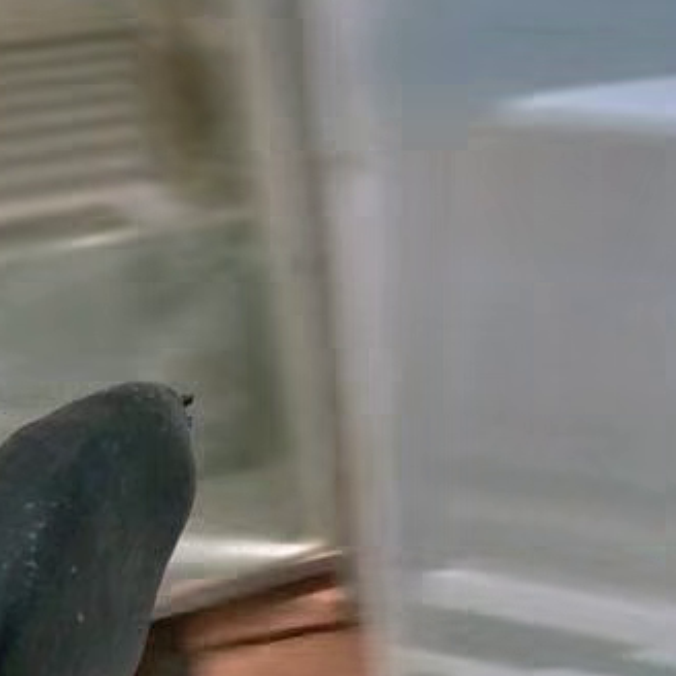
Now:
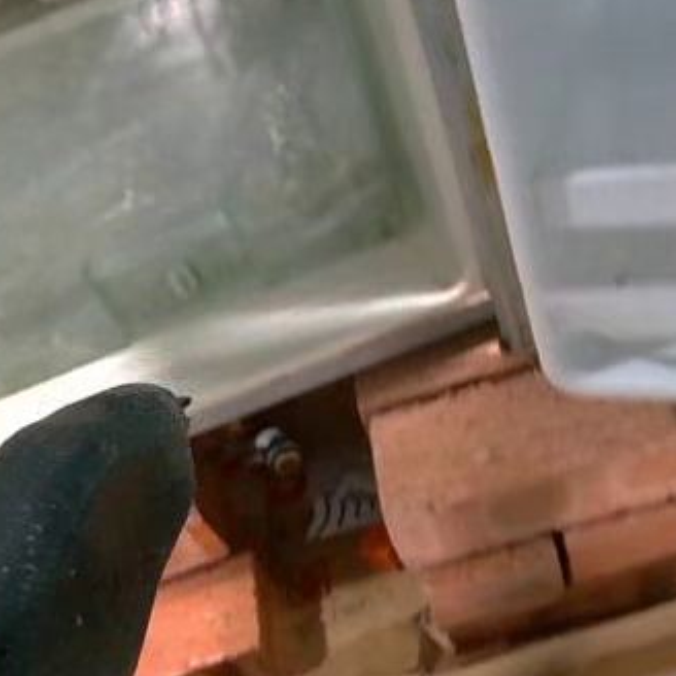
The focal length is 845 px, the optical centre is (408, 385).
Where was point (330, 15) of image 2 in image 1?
[227, 288]
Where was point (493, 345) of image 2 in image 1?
[325, 595]
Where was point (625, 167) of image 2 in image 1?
[482, 570]
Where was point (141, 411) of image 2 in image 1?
on the gripper
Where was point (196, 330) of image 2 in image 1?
hidden
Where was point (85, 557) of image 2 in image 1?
on the gripper
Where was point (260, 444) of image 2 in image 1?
hidden
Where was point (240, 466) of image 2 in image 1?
hidden
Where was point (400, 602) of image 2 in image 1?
out of view
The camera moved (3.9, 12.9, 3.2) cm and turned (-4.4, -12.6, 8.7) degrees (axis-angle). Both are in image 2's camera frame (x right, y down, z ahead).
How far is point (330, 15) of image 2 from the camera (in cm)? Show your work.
Match in image 1: (227, 288)
Lens distortion: small
With the camera's turn undone = (227, 288) rotated by (4.4, 12.6, -8.7) degrees = (397, 239)
Shift in y = 239 - 15 = 224 px
Pixels from centre = 239 - 385 = -146 px
Depth = (focal length * move down - pixels from centre * move ahead) / shift = (845 * 12.9 - (-146) * 3.2) / 224 = (10900.5 - (-467.2)) / 224 = 11367.7 / 224 = 50.7 cm
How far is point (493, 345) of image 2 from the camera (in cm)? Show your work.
Match in image 1: (325, 595)
Lens distortion: small
With the camera's turn undone = (325, 595) rotated by (4.4, 12.6, -8.7) degrees = (538, 524)
Shift in y = 524 - 345 = 179 px
Pixels from centre = 524 - 385 = 139 px
Depth = (focal length * move down - pixels from centre * move ahead) / shift = (845 * 12.9 - 139 * 3.2) / 179 = (10900.5 - 444.8) / 179 = 10455.7 / 179 = 58.4 cm
